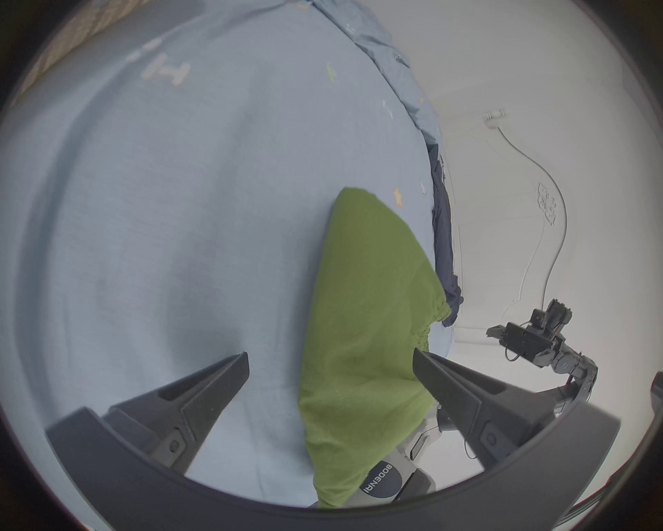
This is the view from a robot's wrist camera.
Calculate the distance from the point at <372, 149> to the point at <218, 126>. (in cm)
21.6
What's the range from the camera to the point at <218, 126>? (in cm)
8.5
How far does the point at <263, 412> lie from the point of view of this shot? (in cm)
9.7
Compared with the point at <372, 149>, is the point at <456, 188> closer to the camera? Answer yes or no.
no
Could you check which is nearer to the camera, the point at <322, 142> or the point at <242, 208>?
point at <242, 208>
camera to the point at <356, 139> distance pls
(in cm)
20.4
